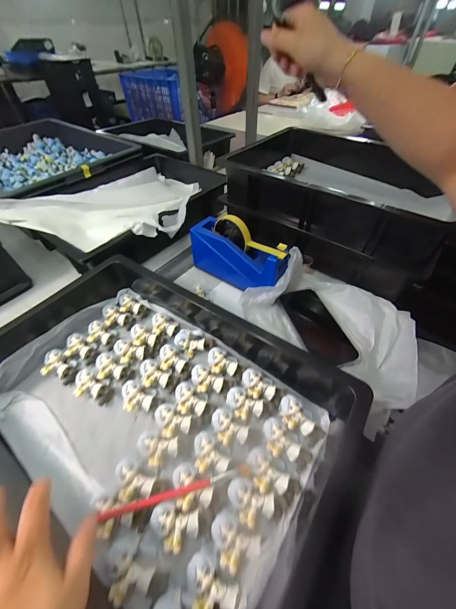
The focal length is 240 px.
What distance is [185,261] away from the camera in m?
0.560

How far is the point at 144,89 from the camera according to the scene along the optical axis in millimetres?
1836

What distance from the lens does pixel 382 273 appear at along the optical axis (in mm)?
465

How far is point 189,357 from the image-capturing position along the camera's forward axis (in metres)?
0.391

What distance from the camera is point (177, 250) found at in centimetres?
57.5

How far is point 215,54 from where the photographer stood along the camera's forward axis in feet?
3.901

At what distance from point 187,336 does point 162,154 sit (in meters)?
0.633

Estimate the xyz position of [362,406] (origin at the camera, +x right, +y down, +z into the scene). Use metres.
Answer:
(0.147, 0.112, 0.268)

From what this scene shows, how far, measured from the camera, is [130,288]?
472 millimetres

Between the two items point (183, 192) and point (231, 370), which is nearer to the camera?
point (231, 370)

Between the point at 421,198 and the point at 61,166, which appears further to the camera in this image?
the point at 61,166

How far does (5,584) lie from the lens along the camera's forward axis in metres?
0.154

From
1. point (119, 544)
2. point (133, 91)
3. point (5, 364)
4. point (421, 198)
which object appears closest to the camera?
point (119, 544)

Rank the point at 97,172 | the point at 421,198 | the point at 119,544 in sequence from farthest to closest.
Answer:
the point at 97,172, the point at 421,198, the point at 119,544

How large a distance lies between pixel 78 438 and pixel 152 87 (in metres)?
2.324

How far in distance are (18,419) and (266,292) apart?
411 millimetres

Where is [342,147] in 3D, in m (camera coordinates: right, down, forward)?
(0.367, -0.504, 0.782)

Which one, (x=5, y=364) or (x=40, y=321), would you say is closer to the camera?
(x=5, y=364)

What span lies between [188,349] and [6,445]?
0.258 metres

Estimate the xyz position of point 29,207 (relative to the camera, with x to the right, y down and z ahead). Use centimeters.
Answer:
(-43.2, -21.1, 53.0)

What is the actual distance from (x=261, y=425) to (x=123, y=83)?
8.471ft

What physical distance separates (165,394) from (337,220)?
0.406 m

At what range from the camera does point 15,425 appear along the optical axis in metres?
0.330
